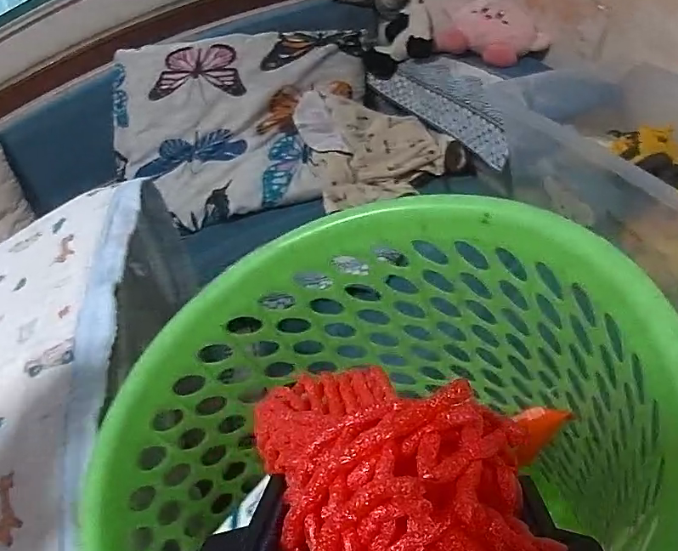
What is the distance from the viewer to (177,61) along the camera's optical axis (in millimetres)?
1085

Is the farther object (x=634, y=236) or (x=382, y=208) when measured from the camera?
(x=634, y=236)

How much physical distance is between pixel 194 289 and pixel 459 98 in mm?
620

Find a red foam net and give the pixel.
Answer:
[405,514]

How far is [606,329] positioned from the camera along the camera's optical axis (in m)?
0.205

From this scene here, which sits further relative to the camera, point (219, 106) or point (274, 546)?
point (219, 106)

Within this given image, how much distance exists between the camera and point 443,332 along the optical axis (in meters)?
0.316

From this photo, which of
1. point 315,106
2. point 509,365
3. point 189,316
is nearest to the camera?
point 189,316

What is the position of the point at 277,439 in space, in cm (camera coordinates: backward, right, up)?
(-12.0, -1.5, -3.8)

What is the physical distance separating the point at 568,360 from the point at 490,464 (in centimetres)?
18.7

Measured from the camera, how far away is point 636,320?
178 mm

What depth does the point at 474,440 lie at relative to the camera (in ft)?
0.302

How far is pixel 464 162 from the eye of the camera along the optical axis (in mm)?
979

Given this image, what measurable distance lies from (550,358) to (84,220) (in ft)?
1.511

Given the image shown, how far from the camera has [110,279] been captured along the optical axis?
390 mm

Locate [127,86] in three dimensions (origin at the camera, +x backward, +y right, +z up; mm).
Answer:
(-1088, -492, 446)

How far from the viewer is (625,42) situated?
739 millimetres

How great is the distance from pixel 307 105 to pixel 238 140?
0.166m
